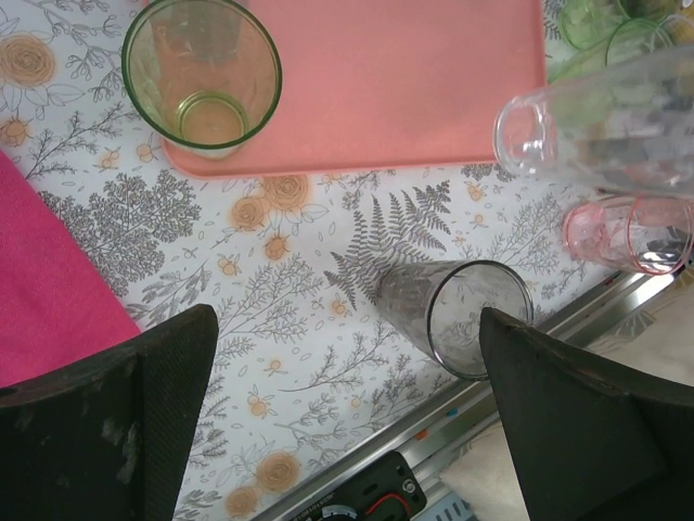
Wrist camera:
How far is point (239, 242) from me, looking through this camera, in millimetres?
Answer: 377
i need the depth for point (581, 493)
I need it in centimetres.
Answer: 8.4
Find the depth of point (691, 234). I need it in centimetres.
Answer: 40.4
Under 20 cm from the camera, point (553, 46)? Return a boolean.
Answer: False
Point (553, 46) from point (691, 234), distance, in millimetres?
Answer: 238
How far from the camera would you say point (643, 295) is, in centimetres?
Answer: 48.5
